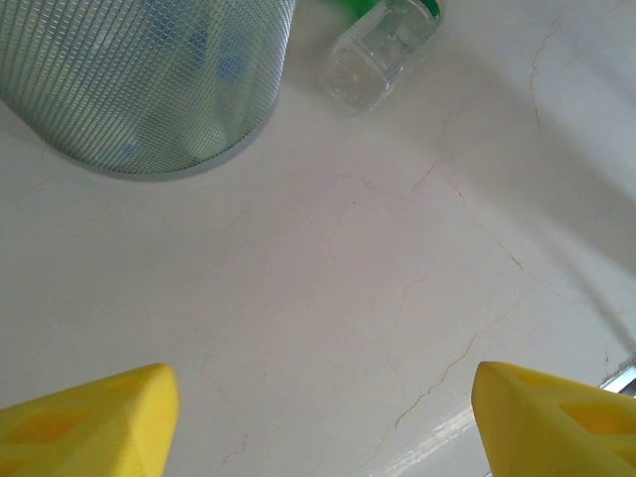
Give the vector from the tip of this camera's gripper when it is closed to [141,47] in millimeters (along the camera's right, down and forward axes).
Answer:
(-83, -123, 85)

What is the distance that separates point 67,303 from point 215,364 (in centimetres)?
11.1

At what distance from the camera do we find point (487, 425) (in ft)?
0.287

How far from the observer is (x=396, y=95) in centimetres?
37.3

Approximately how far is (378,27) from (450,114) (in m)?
0.106

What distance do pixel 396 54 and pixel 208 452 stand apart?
371mm

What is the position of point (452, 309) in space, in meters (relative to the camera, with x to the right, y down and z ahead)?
(0.108, 0.057, 0.313)

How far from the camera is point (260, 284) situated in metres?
0.294

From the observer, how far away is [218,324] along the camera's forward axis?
0.280m

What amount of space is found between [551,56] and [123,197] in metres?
0.458

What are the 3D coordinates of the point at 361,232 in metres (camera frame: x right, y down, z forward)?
(0.035, -0.005, 0.322)

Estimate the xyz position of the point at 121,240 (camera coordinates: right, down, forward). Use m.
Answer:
(-0.146, 0.002, 0.288)

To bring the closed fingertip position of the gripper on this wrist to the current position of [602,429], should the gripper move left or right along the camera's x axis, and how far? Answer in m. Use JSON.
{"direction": "right", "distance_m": 0.049}

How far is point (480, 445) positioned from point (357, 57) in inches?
12.78

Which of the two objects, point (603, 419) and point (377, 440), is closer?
point (603, 419)

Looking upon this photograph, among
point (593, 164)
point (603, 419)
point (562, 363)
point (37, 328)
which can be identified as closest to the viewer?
point (603, 419)

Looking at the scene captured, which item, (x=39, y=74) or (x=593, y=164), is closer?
(x=39, y=74)

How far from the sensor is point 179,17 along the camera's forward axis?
171mm

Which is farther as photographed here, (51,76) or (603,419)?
(51,76)

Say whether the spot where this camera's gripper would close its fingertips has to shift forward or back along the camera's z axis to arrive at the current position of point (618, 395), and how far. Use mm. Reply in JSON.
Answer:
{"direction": "back", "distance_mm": 22}

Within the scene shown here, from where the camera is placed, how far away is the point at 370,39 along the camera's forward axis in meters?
0.358

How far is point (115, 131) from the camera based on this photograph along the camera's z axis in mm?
238

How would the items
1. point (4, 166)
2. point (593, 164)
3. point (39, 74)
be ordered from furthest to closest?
point (593, 164) → point (4, 166) → point (39, 74)

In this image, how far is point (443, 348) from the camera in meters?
0.302

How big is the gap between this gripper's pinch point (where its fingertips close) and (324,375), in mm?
198

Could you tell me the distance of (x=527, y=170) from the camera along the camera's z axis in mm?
370

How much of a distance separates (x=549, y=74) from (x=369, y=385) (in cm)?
37.8
